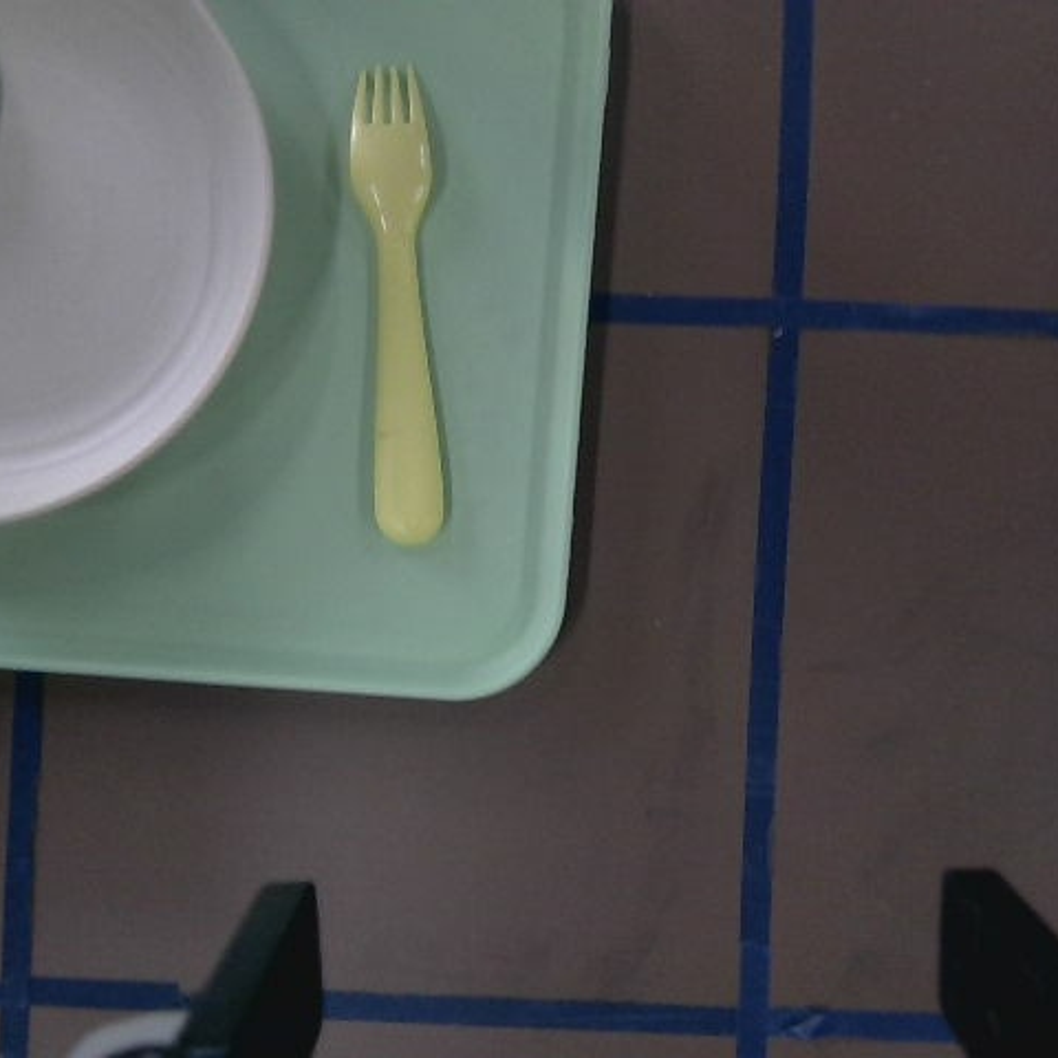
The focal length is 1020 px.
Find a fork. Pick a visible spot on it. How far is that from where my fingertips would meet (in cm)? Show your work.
Where the fingertips would meet: at (622, 901), depth ≈ 16.0 cm
Fork: at (402, 307), depth ≈ 33.0 cm
Ahead = object depth - fingertip depth = 33.0 - 16.0 = 17.0 cm
Right of the fingertips ≈ -5.8 cm
Down from the fingertips ≈ -13.1 cm
Straight-line distance = √(ahead² + right² + down²) = √(17.0² + (-5.8)² + (-13.1)²) = 22.2 cm
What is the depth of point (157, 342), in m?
0.331
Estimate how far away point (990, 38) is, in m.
0.335
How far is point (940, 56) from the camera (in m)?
0.335
